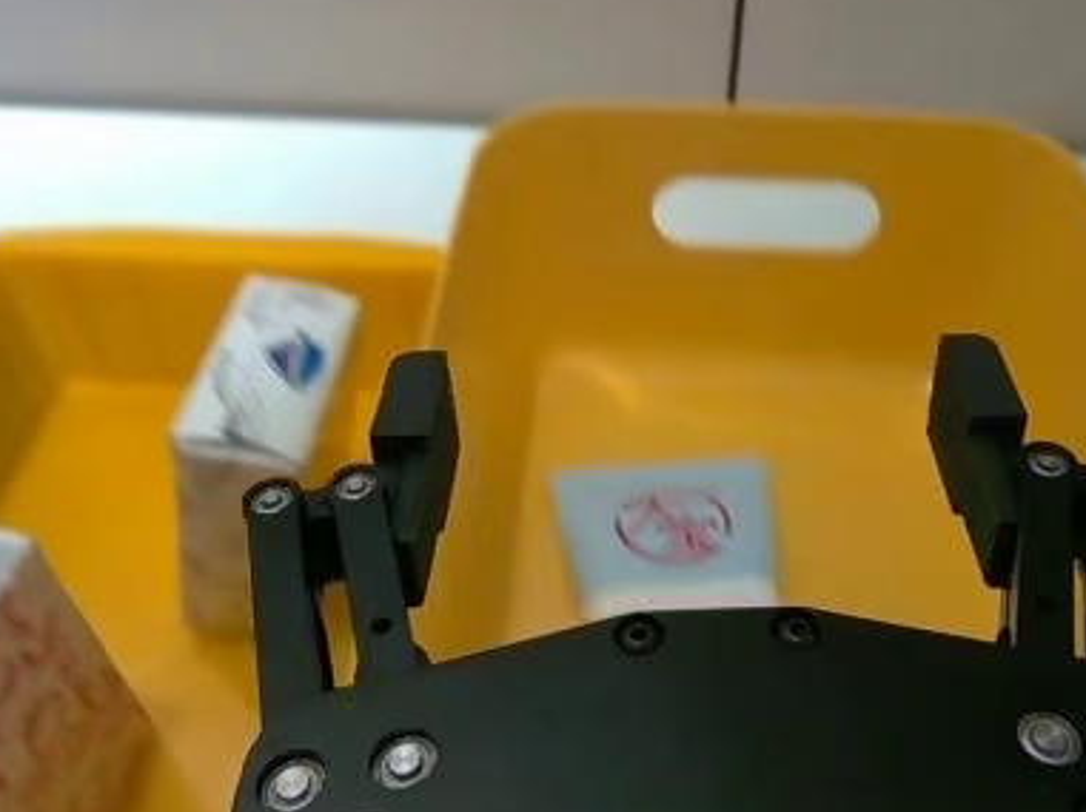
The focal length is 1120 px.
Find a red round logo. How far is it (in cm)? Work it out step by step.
Location: (662, 525)
Edge pixels: (617, 528), (731, 528)
Apparent size = 731 - 617 = 114 px
True size ~ 3.9 cm
Distance from the camera = focal length * true size / apparent size = 1120 * 3.9 / 114 = 38.3 cm
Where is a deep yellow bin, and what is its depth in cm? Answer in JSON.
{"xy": [21, 408], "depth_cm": 41.0}
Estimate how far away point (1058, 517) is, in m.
0.142
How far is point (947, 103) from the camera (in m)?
0.537
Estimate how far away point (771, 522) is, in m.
0.391
